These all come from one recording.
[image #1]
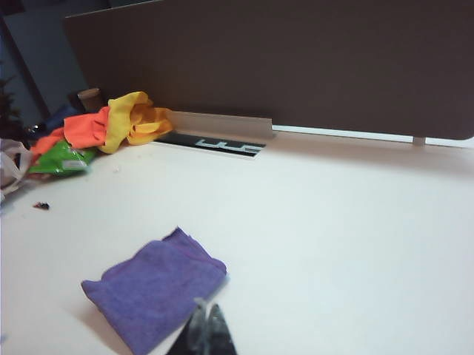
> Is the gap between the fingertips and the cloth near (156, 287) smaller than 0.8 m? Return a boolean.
True
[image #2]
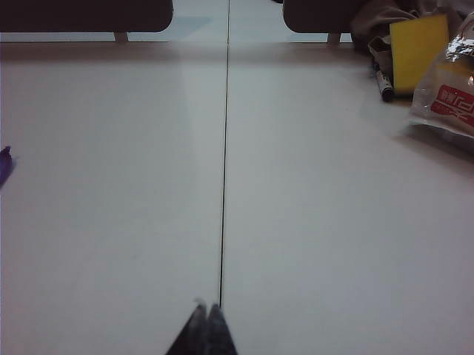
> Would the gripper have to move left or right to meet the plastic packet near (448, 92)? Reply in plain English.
To line up with the plastic packet near (448, 92), the gripper must shift right.
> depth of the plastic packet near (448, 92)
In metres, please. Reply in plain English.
Along the camera's viewing axis, the plastic packet near (448, 92) is 0.343 m out.
